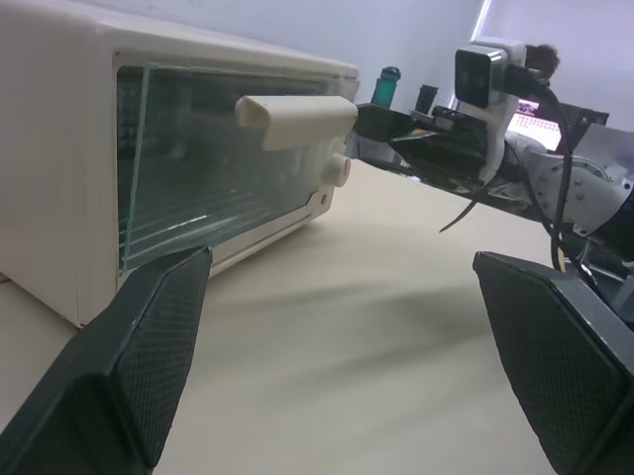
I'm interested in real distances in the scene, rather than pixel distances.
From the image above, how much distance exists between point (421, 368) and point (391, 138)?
182mm

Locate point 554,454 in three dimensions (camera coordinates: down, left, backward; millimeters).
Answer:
(38, -42, -68)

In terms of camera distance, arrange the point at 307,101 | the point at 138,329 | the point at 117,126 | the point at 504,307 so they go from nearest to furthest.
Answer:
the point at 138,329 → the point at 504,307 → the point at 117,126 → the point at 307,101

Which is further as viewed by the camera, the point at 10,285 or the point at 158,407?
the point at 10,285

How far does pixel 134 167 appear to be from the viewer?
194 millimetres

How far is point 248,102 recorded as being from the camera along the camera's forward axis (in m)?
0.221

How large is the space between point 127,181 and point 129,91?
0.143 ft

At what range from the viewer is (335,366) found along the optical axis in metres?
0.258

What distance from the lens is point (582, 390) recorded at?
0.062 m

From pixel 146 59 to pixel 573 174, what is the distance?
12.09 inches

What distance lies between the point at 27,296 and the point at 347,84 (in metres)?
0.285

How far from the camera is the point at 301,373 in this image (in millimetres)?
245

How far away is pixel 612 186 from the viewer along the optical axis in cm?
29.4

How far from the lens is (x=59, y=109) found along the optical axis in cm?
16.9

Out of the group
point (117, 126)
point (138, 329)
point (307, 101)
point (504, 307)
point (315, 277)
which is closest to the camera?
point (138, 329)

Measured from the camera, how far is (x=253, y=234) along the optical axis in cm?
33.2

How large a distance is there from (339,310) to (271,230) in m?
0.097

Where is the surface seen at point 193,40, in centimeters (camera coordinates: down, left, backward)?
(-9.8, 6.0, -18.9)

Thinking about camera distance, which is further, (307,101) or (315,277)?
(315,277)

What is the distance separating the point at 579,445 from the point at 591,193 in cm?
30.0

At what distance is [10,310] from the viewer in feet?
0.769

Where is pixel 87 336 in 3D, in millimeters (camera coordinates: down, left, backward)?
(15, 36, -60)
